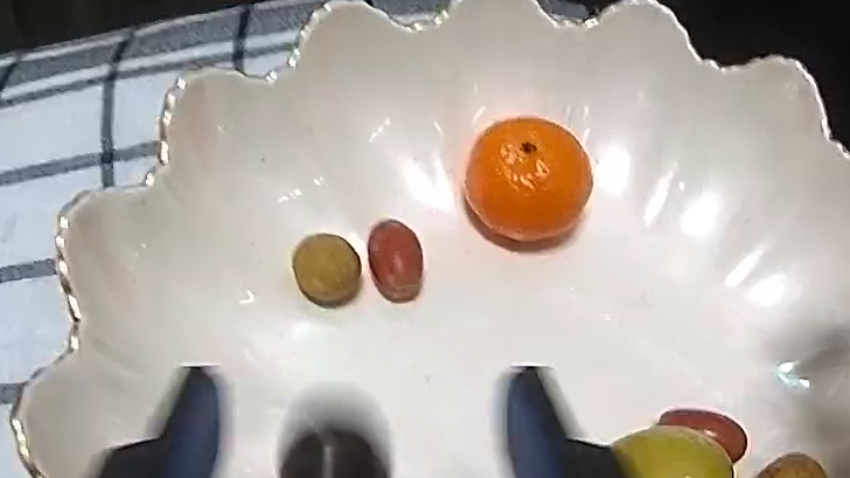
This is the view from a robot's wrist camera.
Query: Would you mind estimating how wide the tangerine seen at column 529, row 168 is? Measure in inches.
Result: 1.8 inches
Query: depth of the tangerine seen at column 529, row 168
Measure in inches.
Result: 9.5 inches
